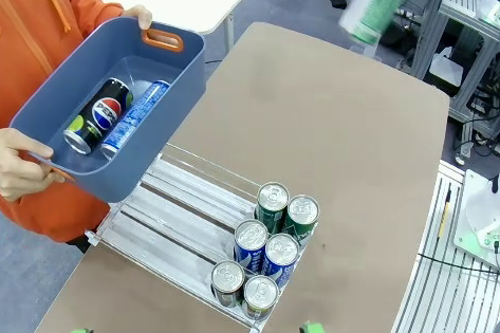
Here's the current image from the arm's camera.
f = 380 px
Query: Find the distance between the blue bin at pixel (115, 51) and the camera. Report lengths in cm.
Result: Roughly 59.3 centimetres.
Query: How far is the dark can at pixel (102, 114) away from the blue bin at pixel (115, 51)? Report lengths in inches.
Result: Close to 5.9 inches.
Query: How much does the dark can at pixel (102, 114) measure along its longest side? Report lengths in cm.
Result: It's about 12.4 centimetres long.
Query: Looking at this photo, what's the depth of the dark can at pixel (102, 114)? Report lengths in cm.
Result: Close to 52.4 centimetres.
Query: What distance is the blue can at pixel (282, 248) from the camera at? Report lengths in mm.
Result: 562 millimetres from the camera.
